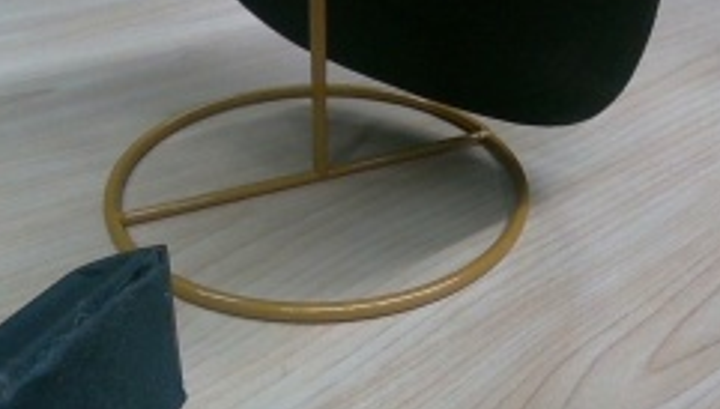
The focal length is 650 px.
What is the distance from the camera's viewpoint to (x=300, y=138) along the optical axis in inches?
11.40

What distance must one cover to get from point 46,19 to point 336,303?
1.013 feet

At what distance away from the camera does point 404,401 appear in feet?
0.556

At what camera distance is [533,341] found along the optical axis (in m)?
0.187

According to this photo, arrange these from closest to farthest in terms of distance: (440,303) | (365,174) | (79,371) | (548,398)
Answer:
(79,371) → (548,398) → (440,303) → (365,174)

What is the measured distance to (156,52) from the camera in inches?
14.49

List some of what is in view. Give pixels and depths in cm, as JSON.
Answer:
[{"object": "cap", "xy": [452, 1], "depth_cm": 19.9}]

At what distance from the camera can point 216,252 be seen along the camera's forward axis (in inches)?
8.78

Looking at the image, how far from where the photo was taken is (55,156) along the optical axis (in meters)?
0.276

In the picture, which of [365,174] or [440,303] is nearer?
[440,303]

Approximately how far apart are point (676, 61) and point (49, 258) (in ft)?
1.107

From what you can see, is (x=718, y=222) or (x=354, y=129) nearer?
(x=718, y=222)

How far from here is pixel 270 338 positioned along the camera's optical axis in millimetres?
190

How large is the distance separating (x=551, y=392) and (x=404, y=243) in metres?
0.077

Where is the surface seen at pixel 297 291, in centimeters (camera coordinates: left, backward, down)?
(1.9, -20.6, 2.8)

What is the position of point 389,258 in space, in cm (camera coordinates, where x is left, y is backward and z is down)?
(-1.1, -22.0, 1.8)

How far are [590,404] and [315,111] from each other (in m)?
0.138

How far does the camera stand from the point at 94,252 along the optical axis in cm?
22.4
